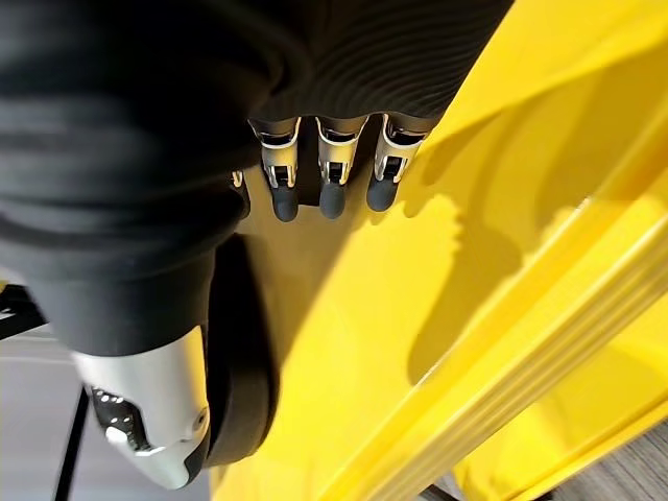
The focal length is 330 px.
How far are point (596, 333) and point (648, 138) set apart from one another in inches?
2.25

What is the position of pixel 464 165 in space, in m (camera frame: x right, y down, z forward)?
(0.058, -0.040, 0.130)

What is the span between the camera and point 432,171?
0.144 metres

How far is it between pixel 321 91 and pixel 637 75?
0.281ft

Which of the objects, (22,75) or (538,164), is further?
(538,164)

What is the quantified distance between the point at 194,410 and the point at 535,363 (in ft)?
0.344

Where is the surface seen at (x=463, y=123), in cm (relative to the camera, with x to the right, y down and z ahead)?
(5.8, -5.7, 13.2)

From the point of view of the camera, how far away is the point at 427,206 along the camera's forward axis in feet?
0.476

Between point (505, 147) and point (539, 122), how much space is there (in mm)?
12

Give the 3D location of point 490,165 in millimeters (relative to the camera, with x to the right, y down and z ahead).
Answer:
(63, -37, 121)

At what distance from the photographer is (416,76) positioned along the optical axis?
0.075m

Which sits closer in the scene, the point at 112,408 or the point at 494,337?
the point at 112,408

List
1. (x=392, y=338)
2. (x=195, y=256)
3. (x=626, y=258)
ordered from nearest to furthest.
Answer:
(x=195, y=256) → (x=626, y=258) → (x=392, y=338)

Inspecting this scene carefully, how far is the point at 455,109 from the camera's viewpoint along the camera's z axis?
0.446 ft

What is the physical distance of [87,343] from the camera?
0.205 feet

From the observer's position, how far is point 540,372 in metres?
0.112

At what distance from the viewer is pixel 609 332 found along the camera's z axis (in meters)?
0.105

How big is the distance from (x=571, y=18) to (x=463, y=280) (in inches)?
3.50

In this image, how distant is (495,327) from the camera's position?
112mm

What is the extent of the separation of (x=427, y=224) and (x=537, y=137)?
0.163 feet

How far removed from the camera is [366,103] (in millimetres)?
80

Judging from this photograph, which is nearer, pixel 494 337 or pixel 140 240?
pixel 140 240

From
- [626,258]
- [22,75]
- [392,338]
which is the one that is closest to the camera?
[22,75]
